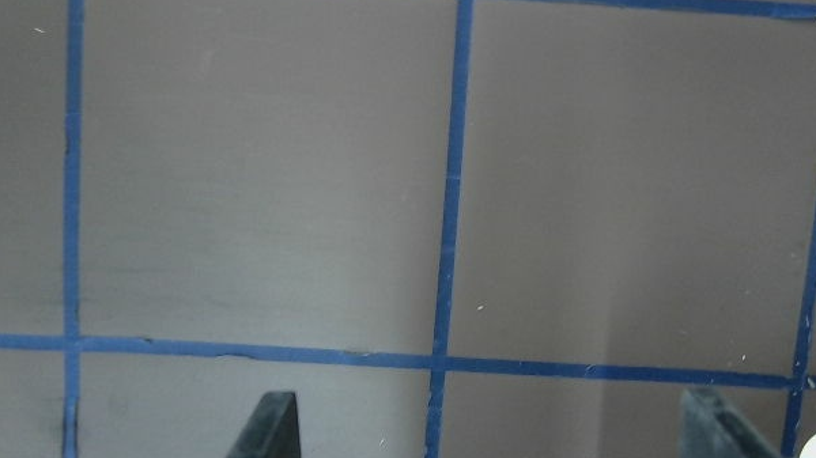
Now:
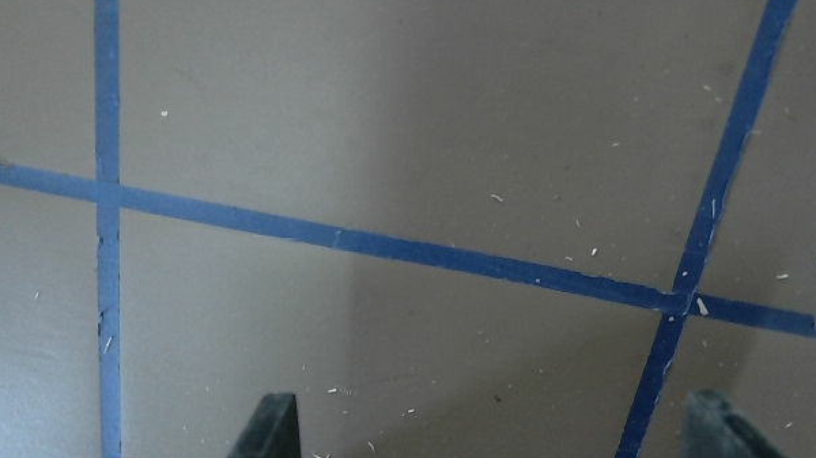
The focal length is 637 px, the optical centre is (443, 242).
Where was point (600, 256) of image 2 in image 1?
[747, 359]
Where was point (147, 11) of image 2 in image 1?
[472, 250]
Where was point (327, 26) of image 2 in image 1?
[579, 247]
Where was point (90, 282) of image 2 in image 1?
[421, 425]
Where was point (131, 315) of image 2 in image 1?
[448, 445]
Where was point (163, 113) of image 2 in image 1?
[480, 308]
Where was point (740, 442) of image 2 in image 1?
on the gripper
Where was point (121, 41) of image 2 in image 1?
[455, 269]
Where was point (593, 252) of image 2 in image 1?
[743, 357]
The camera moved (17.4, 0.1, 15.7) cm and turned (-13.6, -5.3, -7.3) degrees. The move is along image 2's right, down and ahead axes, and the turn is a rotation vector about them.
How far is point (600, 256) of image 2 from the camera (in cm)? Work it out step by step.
In image 1: (747, 359)
Lens distortion: small
Corrected for the turn = (747, 359) rotated by (13.6, 5.3, 7.3) degrees = (806, 251)
Parallax in x = 806 - 600 = 206 px
Pixels from centre = 806 - 443 = 363 px
Depth = (focal length · move right - pixels from centre · move ahead) / parallax = (637 · 17.4 - 363 · 15.7) / 206 = (11083.8 - 5699.1) / 206 = 5384.7 / 206 = 26.1 cm
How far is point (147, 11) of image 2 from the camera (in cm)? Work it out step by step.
In image 1: (472, 250)
Lens distortion: small
Corrected for the turn = (472, 250) rotated by (13.6, 5.3, 7.3) degrees = (542, 104)
Parallax in x = 542 - 147 = 395 px
Pixels from centre = 542 - 443 = 99 px
Depth = (focal length · move right - pixels from centre · move ahead) / parallax = (637 · 17.4 - 99 · 15.7) / 395 = (11083.8 - 1554.3) / 395 = 9529.5 / 395 = 24.1 cm
